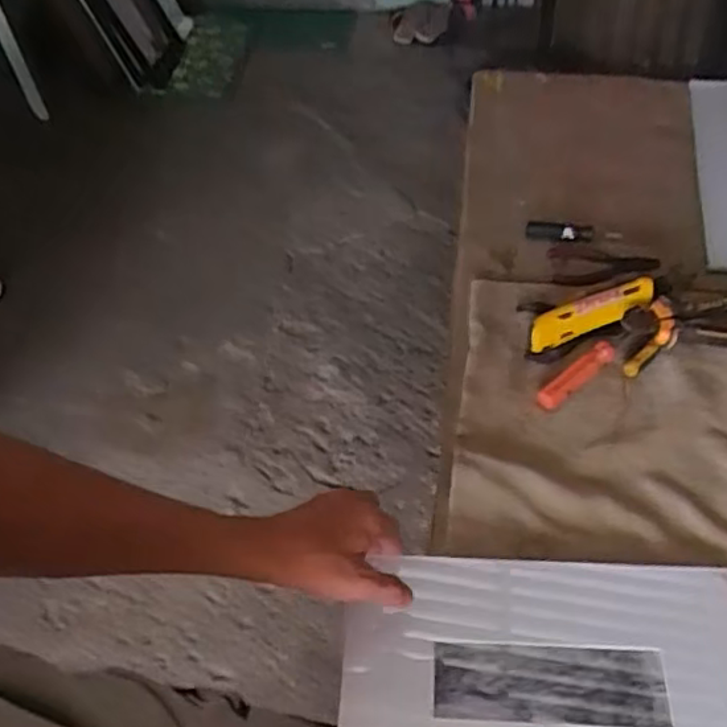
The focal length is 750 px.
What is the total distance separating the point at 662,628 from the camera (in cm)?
54.9

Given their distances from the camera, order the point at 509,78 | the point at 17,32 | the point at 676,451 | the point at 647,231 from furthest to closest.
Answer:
1. the point at 17,32
2. the point at 509,78
3. the point at 647,231
4. the point at 676,451

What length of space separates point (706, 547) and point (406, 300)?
134.4 centimetres

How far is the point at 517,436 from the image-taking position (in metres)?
0.66

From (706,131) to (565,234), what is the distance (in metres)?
0.24

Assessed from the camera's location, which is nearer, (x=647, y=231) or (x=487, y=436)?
(x=487, y=436)

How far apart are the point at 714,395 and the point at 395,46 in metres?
2.31

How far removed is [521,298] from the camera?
77.5 centimetres

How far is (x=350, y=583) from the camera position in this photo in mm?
480

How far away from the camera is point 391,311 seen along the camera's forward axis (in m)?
1.88

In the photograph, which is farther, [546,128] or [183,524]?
[546,128]

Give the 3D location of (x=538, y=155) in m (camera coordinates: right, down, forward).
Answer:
(0.204, -0.239, 0.877)

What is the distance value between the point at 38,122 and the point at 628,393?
2.45m

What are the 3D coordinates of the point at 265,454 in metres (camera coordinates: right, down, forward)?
(-0.211, 0.200, 1.638)

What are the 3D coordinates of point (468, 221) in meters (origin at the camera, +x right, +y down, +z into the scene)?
(0.117, -0.155, 0.838)

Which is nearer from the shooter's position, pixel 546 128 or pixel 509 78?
pixel 546 128

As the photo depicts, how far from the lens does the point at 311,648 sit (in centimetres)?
136.9

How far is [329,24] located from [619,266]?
7.485 feet

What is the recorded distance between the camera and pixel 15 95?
255.6 cm

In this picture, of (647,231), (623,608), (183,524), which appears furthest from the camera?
(647,231)

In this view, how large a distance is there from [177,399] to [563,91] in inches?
44.70

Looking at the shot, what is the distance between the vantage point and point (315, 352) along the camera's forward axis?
180.4 centimetres

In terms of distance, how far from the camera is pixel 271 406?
1.69 m
